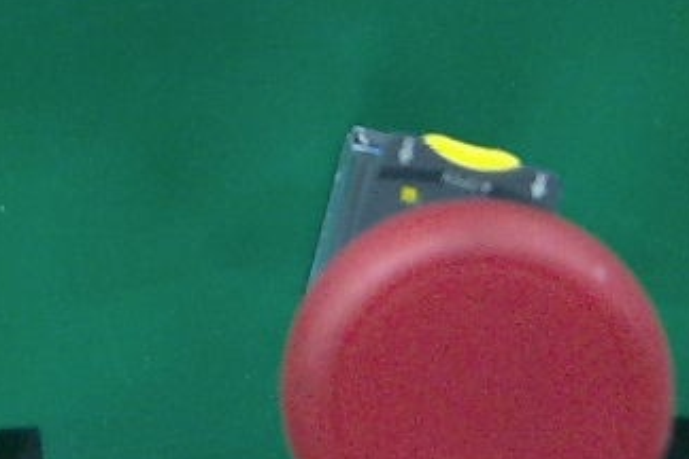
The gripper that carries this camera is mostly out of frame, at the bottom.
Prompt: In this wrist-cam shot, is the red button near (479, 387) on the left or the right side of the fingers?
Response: right

